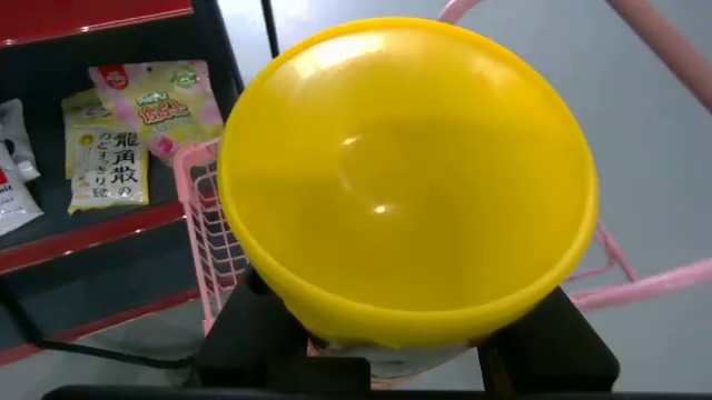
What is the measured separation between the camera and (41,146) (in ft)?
2.259

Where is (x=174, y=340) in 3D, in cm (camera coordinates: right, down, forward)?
(-51.3, 38.3, 103.0)

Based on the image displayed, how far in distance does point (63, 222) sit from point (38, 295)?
49.1 cm

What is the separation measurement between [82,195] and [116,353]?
0.582 m

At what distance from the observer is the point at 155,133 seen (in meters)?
0.618

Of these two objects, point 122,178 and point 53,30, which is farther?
point 122,178

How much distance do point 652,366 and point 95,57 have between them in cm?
154.3

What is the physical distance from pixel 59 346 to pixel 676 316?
1.753m

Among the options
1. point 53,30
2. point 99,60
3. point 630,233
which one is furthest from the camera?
point 630,233

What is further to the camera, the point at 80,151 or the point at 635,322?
the point at 635,322

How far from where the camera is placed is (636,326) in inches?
44.09

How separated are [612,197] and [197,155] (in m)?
1.380

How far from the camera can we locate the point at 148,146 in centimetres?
63.3

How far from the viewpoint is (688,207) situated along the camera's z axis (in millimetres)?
1282

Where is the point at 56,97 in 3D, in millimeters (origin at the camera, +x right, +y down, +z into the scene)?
(-598, -215, 725)

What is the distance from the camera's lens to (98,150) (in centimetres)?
66.8

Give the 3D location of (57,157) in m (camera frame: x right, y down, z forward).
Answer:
(-0.561, -0.089, 0.684)

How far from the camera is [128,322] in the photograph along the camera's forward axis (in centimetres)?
102.2

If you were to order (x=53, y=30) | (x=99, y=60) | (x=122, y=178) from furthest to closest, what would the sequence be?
(x=122, y=178) > (x=99, y=60) > (x=53, y=30)

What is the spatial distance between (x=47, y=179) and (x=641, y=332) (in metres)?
1.554

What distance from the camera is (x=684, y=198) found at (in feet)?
4.248

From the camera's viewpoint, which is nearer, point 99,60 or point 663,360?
point 99,60

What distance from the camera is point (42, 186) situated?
0.659 metres
